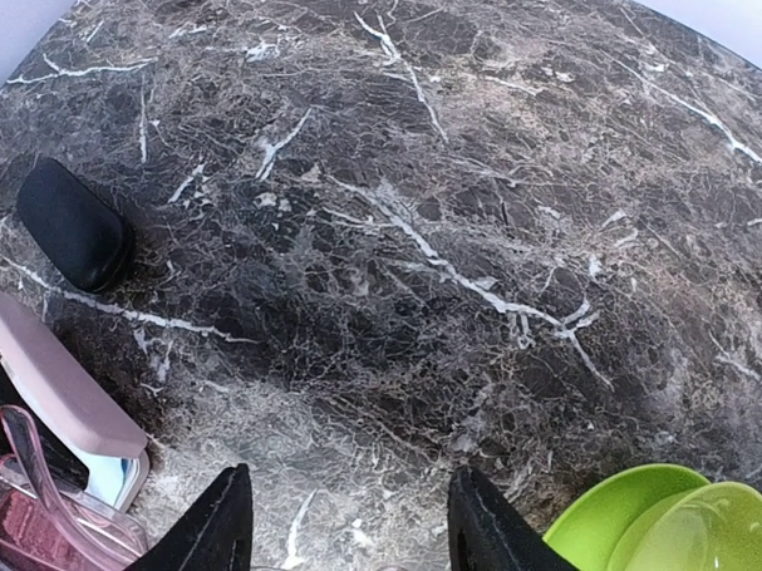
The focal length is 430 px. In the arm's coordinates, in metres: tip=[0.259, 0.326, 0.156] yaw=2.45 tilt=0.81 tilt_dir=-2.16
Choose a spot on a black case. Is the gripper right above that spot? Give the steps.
Black case: at (88, 241)
Spot straight below the gripper: (379, 451)
Gap right in the picture ≈ -0.200 m
Gap up in the picture ≈ 0.128 m
Picture right, in the arm's axes = (cos(yaw), sin(yaw)) = (cos(2.45), sin(2.45)) = (-0.770, 0.638)
Picture up, in the arm's axes = (-sin(yaw), cos(yaw)) = (-0.638, -0.770)
Move = gap right × picture right + gap up × picture up = -0.200 × (-0.770, 0.638) + 0.128 × (-0.638, -0.770) = (0.072, -0.226) m
Target = tip + move = (0.259, 0.326) + (0.072, -0.226) = (0.331, 0.100) m
Length of the move = √(0.072² + (-0.226)²) = 0.237 m
Lined up (within 0.02 m)? 0.237 ≥ 0.02, so no
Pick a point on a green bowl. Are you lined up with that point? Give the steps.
Green bowl: at (590, 527)
Spot straight below the gripper: (379, 451)
Gap right in the picture ≈ 0.121 m
Gap up in the picture ≈ -0.055 m
Picture right, in the arm's axes = (cos(yaw), sin(yaw)) = (cos(2.45), sin(2.45)) = (-0.770, 0.638)
Picture up, in the arm's axes = (-sin(yaw), cos(yaw)) = (-0.638, -0.770)
Move = gap right × picture right + gap up × picture up = 0.121 × (-0.770, 0.638) + (-0.055) × (-0.638, -0.770) = (-0.058, 0.120) m
Target = tip + move = (0.259, 0.326) + (-0.058, 0.120) = (0.201, 0.446) m
Length of the move = √((-0.058)² + 0.120²) = 0.133 m
Lined up (within 0.02 m)? 0.133 ≥ 0.02, so no
